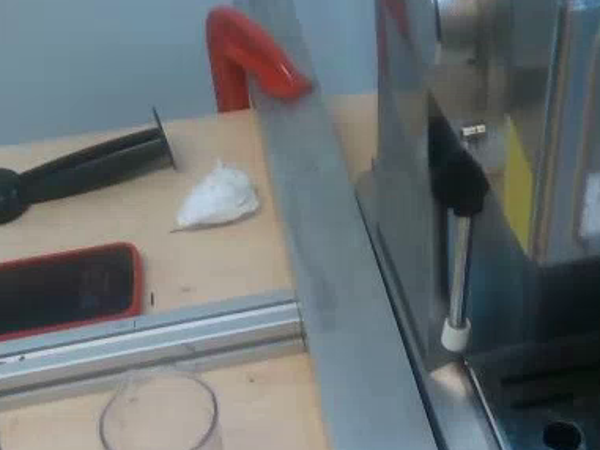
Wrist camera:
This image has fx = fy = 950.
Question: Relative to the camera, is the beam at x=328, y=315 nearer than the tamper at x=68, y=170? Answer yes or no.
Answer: yes

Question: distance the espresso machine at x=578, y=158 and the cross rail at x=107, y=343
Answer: about 14.1 inches

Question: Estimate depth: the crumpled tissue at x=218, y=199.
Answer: about 27.0 inches

